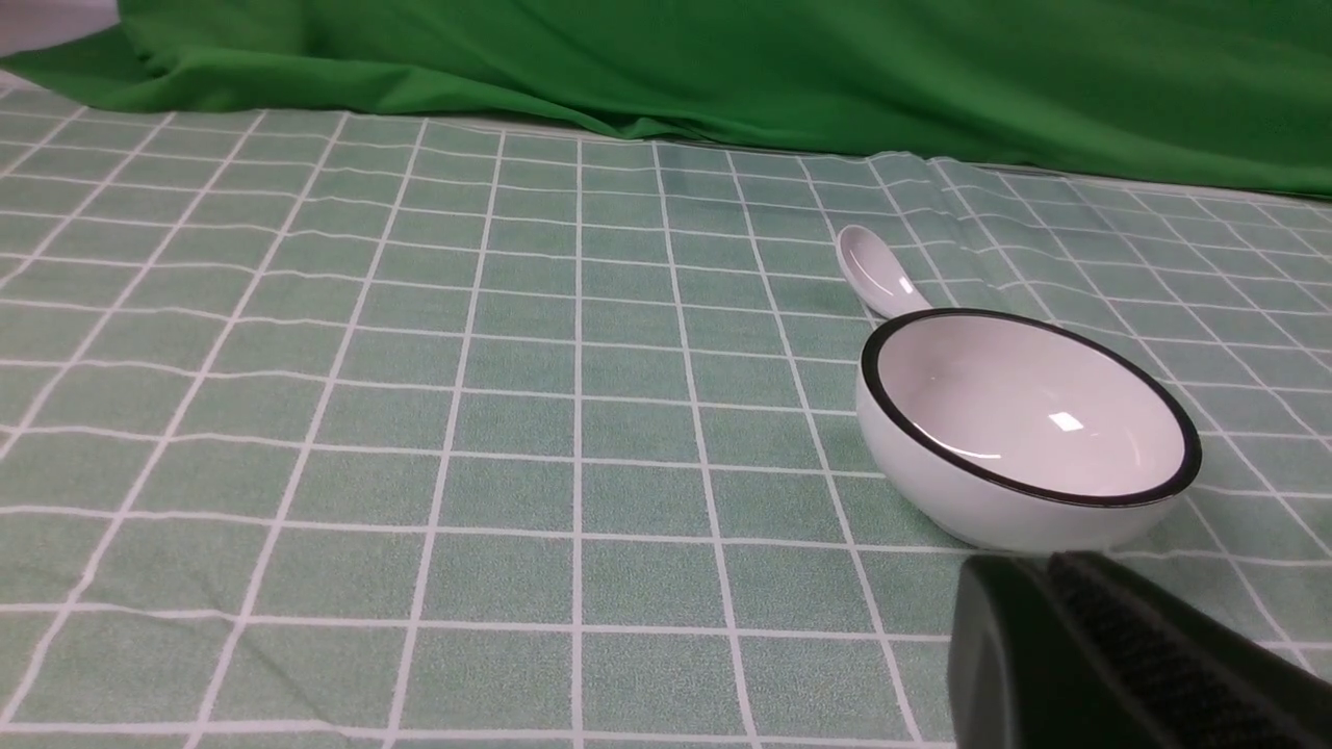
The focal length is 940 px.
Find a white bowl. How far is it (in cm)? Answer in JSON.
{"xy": [1025, 427], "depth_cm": 35.6}
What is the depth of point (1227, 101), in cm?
61.6
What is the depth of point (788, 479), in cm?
34.9
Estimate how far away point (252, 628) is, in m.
0.27
